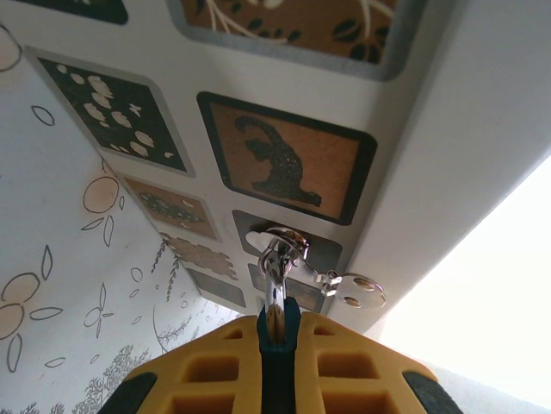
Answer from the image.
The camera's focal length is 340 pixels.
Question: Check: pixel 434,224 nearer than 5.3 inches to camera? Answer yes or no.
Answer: yes

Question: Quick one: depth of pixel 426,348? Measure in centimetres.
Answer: 66.1 centimetres

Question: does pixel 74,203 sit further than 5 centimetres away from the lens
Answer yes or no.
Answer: yes

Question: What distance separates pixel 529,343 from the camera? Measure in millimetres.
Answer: 634 millimetres

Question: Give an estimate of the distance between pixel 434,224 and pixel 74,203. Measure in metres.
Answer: 0.084 metres

